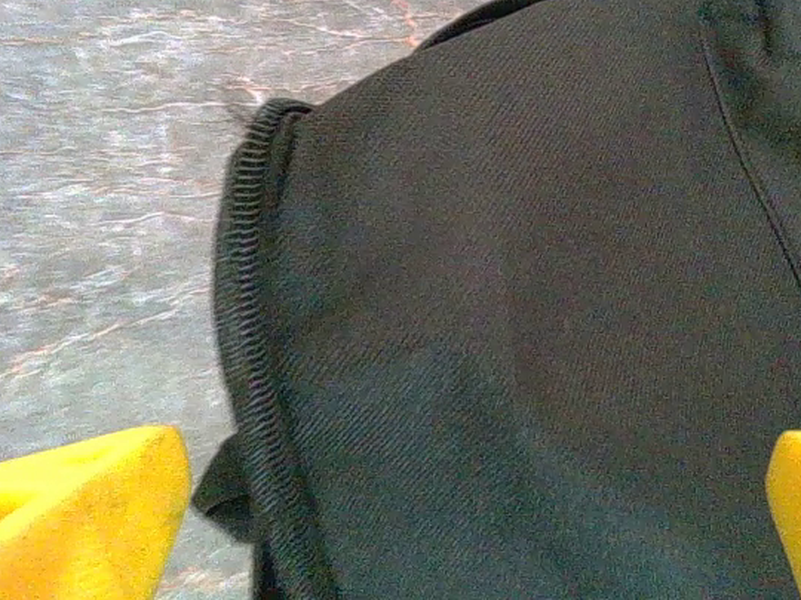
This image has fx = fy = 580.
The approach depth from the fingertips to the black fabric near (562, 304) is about 41 millimetres.
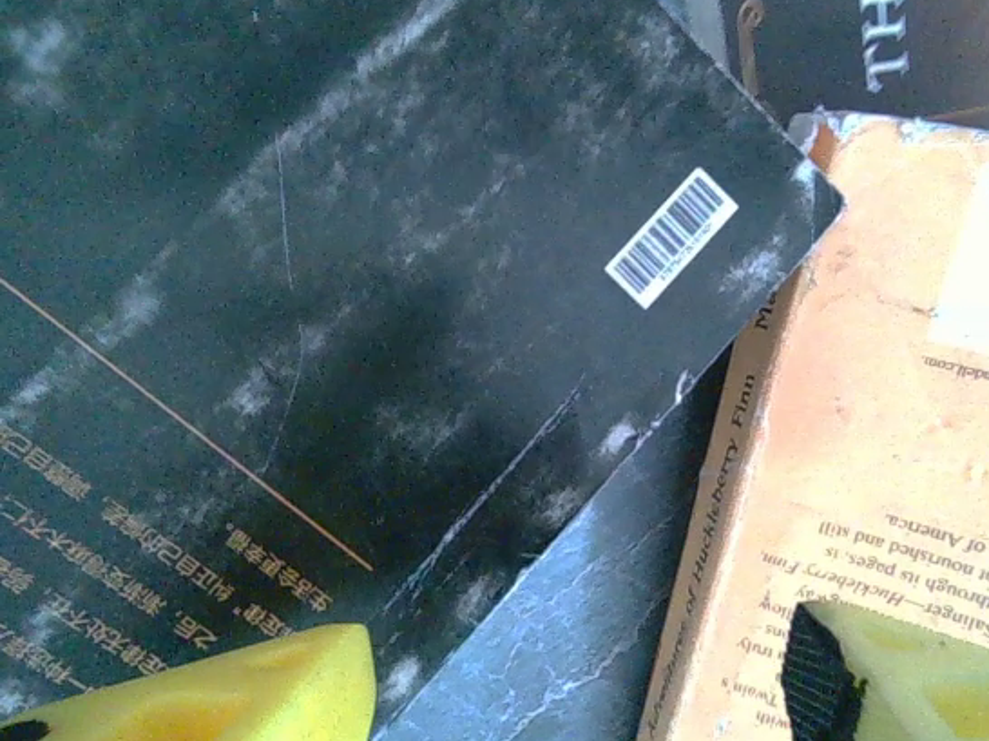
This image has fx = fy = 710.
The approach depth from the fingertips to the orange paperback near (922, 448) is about 47 millimetres.
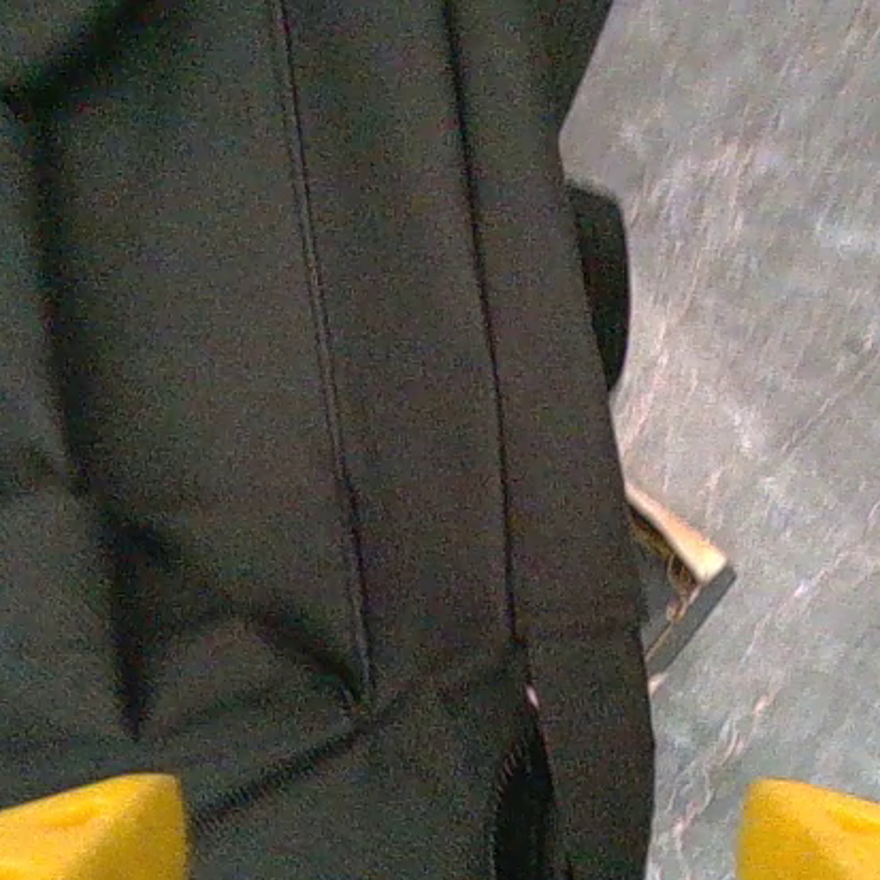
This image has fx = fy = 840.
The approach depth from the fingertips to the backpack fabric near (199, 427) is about 120 millimetres.
